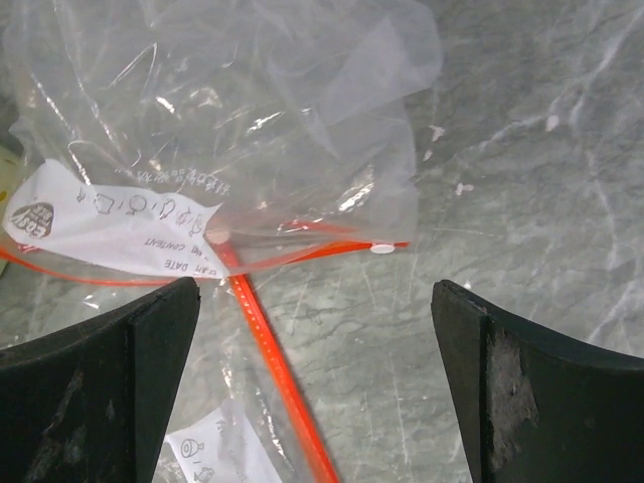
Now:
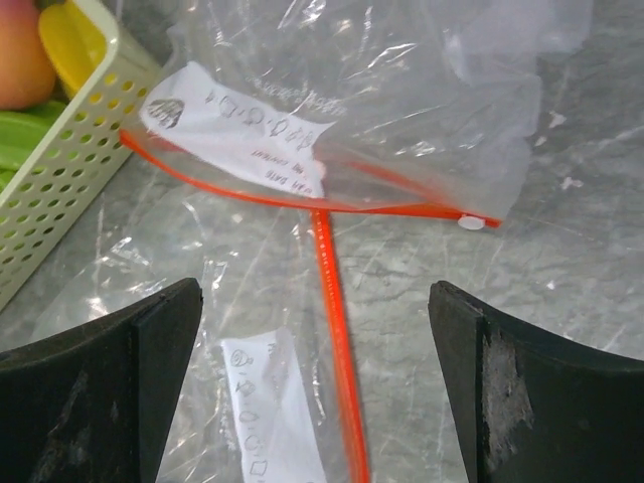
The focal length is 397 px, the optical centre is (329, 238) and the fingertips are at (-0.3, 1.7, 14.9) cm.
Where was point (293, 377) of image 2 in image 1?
[250, 442]
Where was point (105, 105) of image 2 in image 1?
out of view
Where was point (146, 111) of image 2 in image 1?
[10, 223]
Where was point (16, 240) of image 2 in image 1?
out of view
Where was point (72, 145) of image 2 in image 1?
out of view
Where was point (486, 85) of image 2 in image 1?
[362, 132]
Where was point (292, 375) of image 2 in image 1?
[249, 440]
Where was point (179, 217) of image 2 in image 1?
[87, 312]
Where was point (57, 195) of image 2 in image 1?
out of view
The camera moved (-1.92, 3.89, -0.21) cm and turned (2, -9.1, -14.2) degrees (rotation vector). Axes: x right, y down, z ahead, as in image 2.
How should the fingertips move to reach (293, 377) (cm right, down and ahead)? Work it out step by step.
In image 1: (250, 442)
Lens distortion: small
Without the rotation = (250, 442) rotated by (-2, 9.1, 14.2) degrees = (264, 436)
Shift in y = 436 − 377 = 59 px
Pixels from centre = 436 − 238 = 198 px
Depth = (focal length × move down − pixels from centre × move ahead) ÷ shift = (397 × 3.89 − 198 × (-0.21)) ÷ 59 = (1544.33 − (-41.58)) ÷ 59 = 1585.91 ÷ 59 = 26.9 cm
Right of the camera = (x − centre x) × depth ÷ focal length = (293 − 329) × 26.9 ÷ 397 = -2.4 cm
Down from the camera = (y − centre y) × depth ÷ focal length = (377 − 238) × 26.9 ÷ 397 = 9.4 cm
Offset = (right, down, depth) − fingertips = (-2.4, 9.4, 26.9) − (-0.3, 1.7, 14.9) = (-2.1, 7.7, 12.0) cm
Would the fingertips close on that exact spot? no
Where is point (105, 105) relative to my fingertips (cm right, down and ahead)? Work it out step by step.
In image 1: out of view, so can't triangulate
Depth ≈ 23.9 cm
Right of the camera ≈ -13.7 cm
Down from the camera ≈ -8.1 cm
Offset = (right, down, depth) − fingertips = (-13.7, -8.1, 23.9) − (-0.3, 1.7, 14.9) = (-13.4, -9.8, 9.0) cm
Would the fingertips close on that exact spot? no
